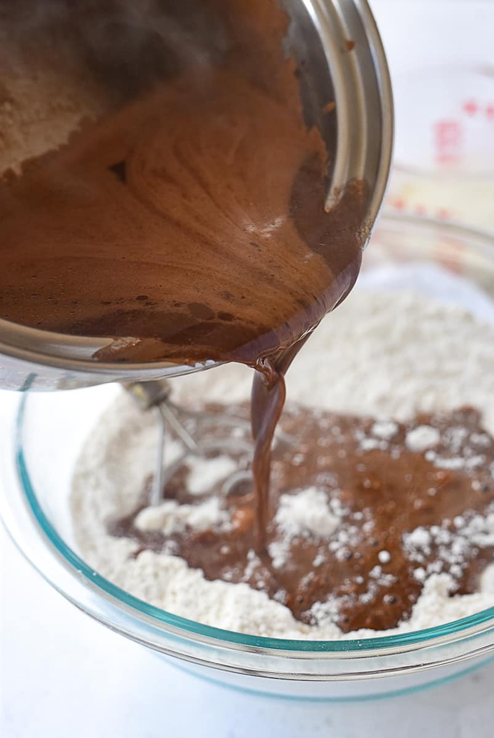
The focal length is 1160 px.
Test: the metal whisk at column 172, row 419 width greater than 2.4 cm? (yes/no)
yes

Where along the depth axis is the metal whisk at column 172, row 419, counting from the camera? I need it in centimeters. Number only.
57.6

